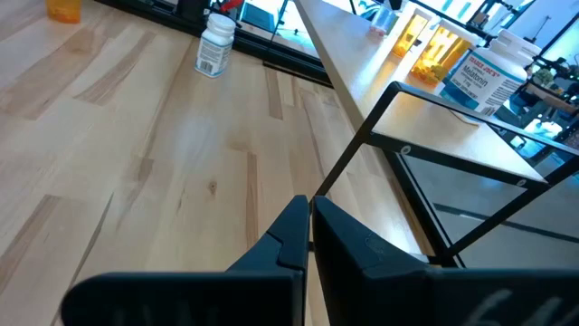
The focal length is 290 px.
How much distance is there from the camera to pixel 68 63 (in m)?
0.351

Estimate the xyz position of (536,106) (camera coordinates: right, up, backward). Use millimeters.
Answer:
(2320, 515, -2711)

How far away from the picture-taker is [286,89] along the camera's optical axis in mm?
535

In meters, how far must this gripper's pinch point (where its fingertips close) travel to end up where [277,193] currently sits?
0.222

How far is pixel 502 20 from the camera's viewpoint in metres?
3.297

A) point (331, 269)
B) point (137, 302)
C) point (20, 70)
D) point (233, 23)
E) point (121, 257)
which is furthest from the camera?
point (233, 23)

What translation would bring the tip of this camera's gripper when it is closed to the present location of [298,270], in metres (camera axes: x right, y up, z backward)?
(-0.008, -0.003, 0.051)

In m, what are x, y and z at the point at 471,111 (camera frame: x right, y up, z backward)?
(0.127, 0.035, -0.202)

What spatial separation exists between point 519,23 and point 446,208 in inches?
162.33

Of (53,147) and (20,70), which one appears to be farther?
(20,70)

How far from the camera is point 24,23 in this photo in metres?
0.376

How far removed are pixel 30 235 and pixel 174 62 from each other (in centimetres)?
32.2

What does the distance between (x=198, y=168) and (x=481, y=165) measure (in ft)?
0.850

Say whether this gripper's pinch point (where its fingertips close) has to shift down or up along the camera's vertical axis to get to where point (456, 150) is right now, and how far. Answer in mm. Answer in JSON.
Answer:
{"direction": "up", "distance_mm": 27}

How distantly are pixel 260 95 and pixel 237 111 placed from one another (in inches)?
3.03

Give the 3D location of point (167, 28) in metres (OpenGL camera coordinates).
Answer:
(-0.215, 0.240, -0.527)

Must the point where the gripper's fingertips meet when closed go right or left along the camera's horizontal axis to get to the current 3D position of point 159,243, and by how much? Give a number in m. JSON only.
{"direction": "left", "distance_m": 0.113}

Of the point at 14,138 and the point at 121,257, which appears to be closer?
the point at 121,257

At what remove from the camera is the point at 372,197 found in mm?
393

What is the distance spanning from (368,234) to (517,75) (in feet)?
0.896

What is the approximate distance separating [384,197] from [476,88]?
178mm

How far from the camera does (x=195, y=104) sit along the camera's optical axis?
0.392 meters

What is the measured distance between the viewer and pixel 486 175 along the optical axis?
238mm

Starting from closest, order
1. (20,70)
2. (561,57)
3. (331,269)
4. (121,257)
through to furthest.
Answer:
1. (331,269)
2. (121,257)
3. (20,70)
4. (561,57)

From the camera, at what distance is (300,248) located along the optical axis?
67 mm

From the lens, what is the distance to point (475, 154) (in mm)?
240

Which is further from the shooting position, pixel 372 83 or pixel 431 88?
pixel 431 88
